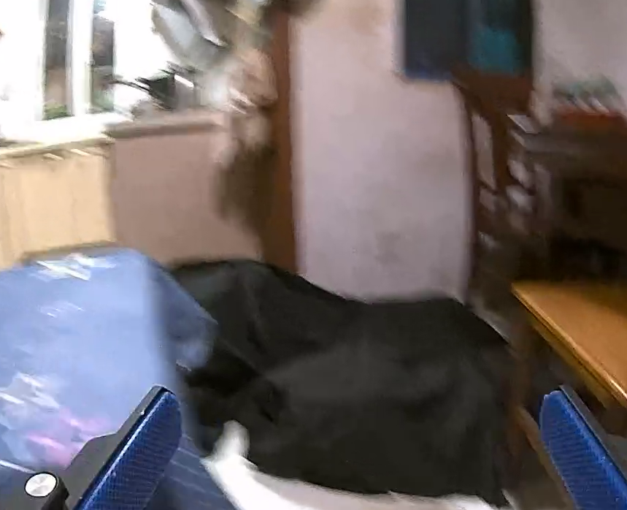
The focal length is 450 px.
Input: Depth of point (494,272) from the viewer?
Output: 1.69 meters
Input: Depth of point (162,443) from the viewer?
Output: 0.11 meters
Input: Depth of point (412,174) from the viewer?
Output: 1.51 meters
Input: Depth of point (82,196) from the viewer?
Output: 2.73 meters
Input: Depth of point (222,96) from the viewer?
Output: 2.15 meters
